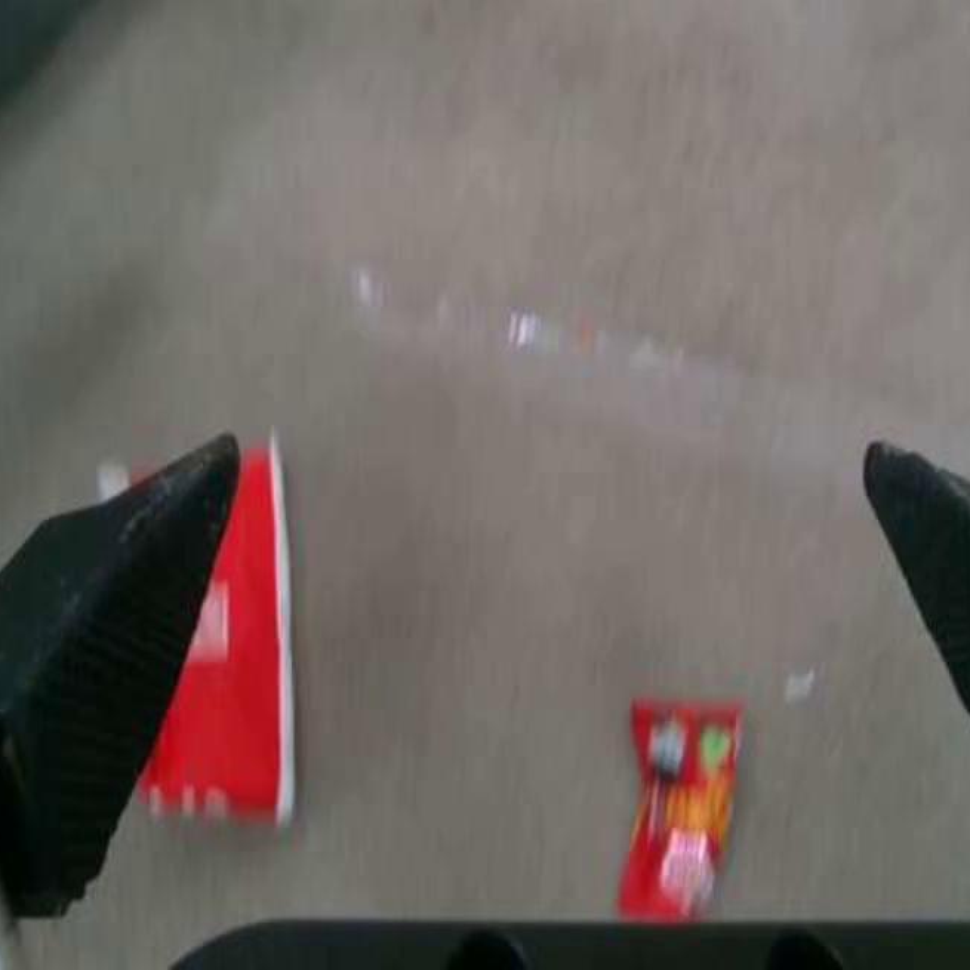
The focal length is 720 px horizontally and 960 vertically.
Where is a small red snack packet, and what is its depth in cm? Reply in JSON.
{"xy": [681, 830], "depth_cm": 30.8}
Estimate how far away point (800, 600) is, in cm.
35.2
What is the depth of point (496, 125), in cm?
53.2
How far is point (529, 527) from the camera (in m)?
0.38
